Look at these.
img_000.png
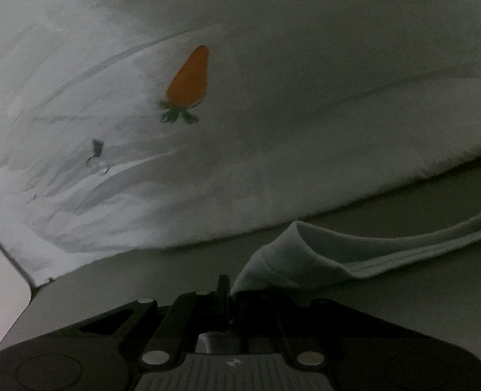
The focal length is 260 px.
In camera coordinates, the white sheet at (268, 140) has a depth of 17.7 cm.
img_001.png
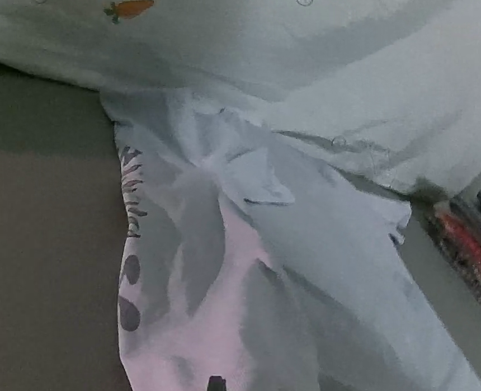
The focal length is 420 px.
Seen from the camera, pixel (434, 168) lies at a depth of 84.2 cm.
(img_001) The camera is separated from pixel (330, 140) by 76.9 cm.
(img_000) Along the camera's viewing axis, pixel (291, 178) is 18.5 cm out.
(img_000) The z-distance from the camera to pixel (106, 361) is 5.1 cm.
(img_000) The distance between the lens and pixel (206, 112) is 17.9 cm.
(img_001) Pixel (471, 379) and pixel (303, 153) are 45.8 cm apart.
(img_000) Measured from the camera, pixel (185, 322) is 7.4 cm away.
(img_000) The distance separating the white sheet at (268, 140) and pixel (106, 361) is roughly 15.9 cm.
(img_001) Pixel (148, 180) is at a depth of 42.1 cm.
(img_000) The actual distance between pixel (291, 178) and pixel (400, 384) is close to 15.5 cm.
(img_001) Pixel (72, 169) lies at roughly 42.4 cm from the camera.
